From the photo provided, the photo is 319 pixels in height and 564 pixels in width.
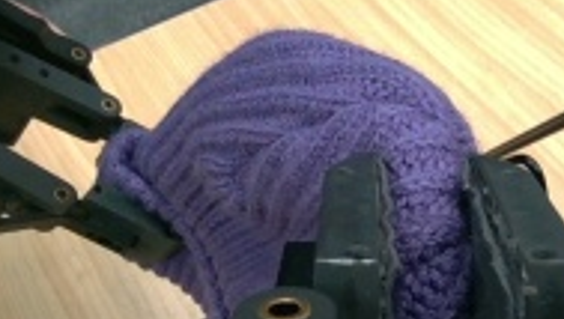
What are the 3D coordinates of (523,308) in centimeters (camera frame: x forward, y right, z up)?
(7.1, 2.8, -1.7)

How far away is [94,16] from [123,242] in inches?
50.56

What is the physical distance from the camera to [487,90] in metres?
0.423

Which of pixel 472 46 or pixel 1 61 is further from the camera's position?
pixel 472 46

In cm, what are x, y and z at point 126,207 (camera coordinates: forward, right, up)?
(22.7, -5.1, -1.6)

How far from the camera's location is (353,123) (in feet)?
0.431

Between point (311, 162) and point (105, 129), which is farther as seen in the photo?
point (105, 129)

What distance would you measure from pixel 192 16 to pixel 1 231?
12.29 inches

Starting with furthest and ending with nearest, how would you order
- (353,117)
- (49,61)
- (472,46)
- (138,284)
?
(472,46), (138,284), (49,61), (353,117)

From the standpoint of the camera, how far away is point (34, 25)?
0.235m

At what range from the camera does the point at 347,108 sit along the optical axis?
139 millimetres

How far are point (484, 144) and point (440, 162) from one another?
0.984ft

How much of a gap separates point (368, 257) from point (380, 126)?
54 mm

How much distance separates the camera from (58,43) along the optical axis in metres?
0.241

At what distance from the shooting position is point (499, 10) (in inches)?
18.42

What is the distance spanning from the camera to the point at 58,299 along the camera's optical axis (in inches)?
14.39

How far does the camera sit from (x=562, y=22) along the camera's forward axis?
1.491ft

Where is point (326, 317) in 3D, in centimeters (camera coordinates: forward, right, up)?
(6.8, 0.5, -1.7)

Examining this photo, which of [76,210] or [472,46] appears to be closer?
[76,210]

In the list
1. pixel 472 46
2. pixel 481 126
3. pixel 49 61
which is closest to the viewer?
pixel 49 61

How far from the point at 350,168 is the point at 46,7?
1480 mm

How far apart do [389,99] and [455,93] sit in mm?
303

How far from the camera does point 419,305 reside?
0.301 ft
